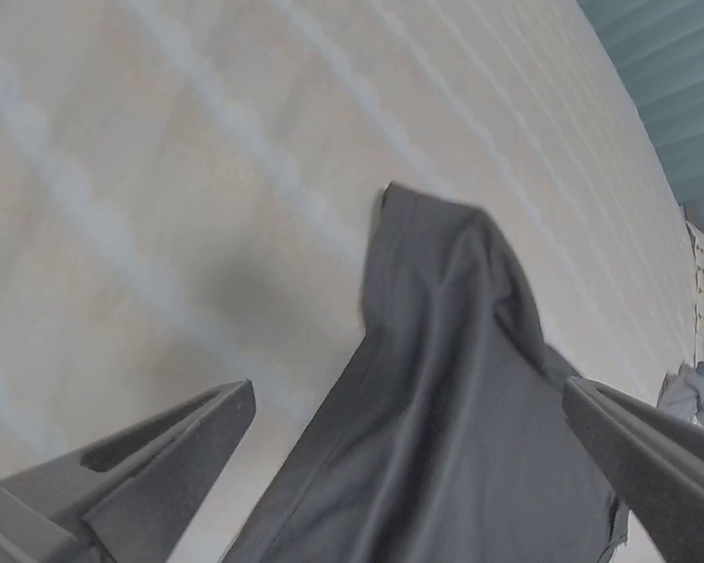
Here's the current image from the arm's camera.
Operator: Between the spot at (x=272, y=471) and the spot at (x=655, y=72), which is nearer the lens?
Robot: the spot at (x=272, y=471)
Operator: Between the spot at (x=527, y=39) and the spot at (x=254, y=130), which is nearer the lens?
Robot: the spot at (x=254, y=130)
Operator: Between the spot at (x=392, y=515) and the spot at (x=660, y=39), which is nearer the lens?
Robot: the spot at (x=392, y=515)
Operator: What depth would a depth sensor at the camera report for the spot at (x=353, y=157)?
Robot: 6.9 inches
Operator: Can you measure the spot at (x=272, y=471) to the spot at (x=392, y=515)?
Robot: 2.8 inches
